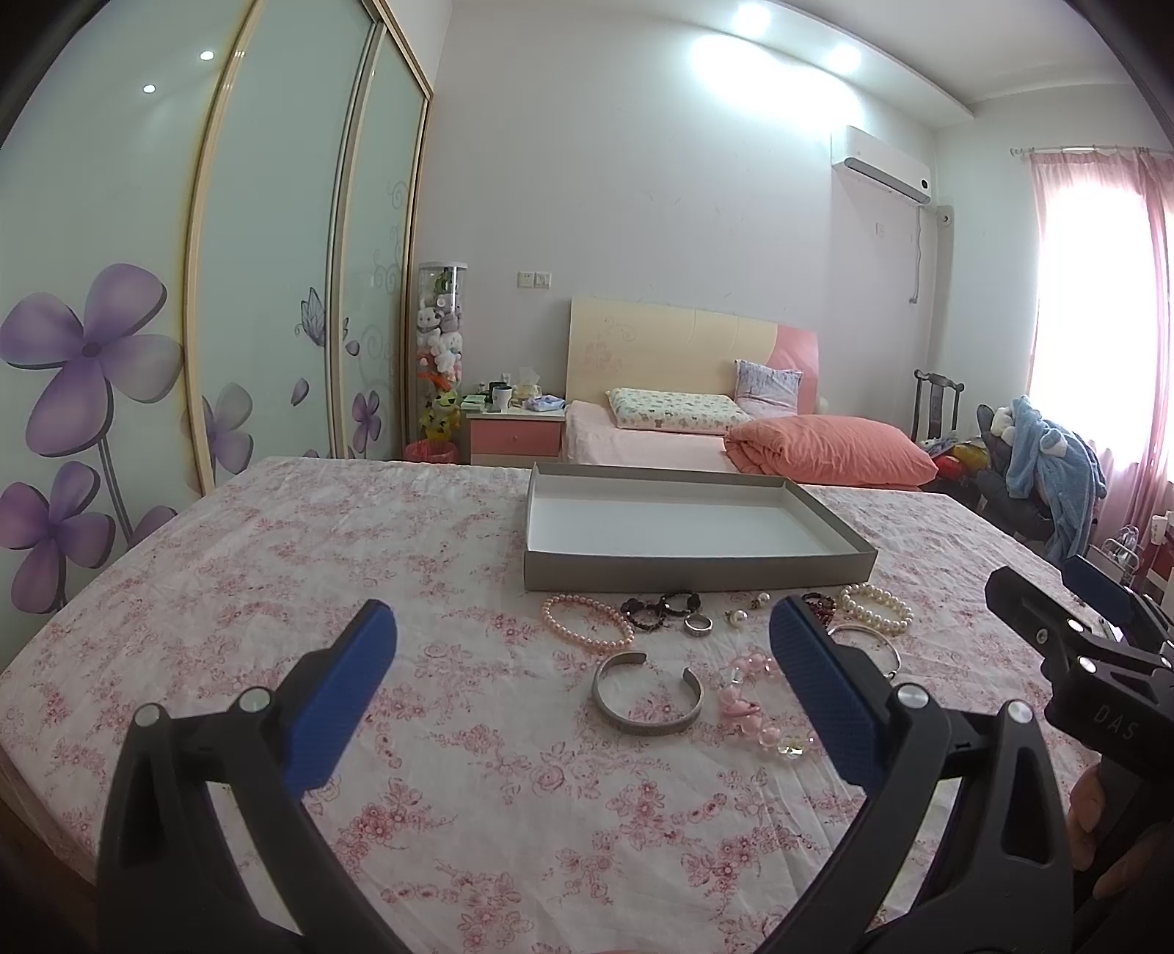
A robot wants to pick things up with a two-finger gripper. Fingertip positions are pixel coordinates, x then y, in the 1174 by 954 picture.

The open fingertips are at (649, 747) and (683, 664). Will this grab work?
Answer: Yes

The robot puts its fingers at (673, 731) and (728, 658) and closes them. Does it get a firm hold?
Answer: No

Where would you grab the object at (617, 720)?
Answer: [[580, 674], [712, 715]]

